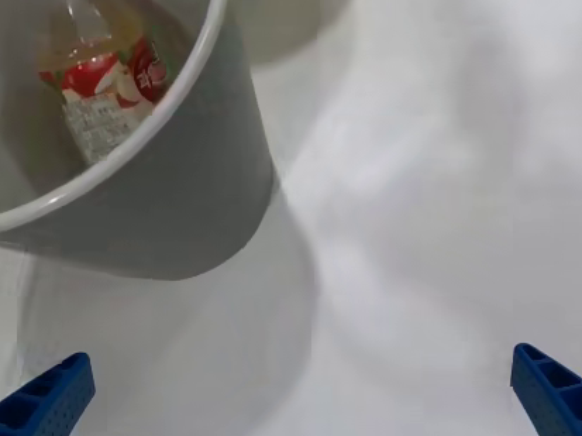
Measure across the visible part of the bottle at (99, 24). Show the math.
Physical size ≈ 6.3 cm
Opposite edges: (36, 58), (136, 5)
Size in the image = √((136 - 36)² + (58 - 5)²) = 113 px
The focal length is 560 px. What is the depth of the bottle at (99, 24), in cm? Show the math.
Distance from the camera = focal length × physical size / size in the image = 560 × 6.3 / 113 = 31.2 cm
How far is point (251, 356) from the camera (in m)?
0.392
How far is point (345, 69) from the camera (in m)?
0.448
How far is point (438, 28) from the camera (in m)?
0.449
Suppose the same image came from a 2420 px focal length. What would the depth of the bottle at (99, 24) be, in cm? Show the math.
Distance from the camera = focal length × physical size / size in the image = 2420 × 6.3 / 113 = 134.9 cm
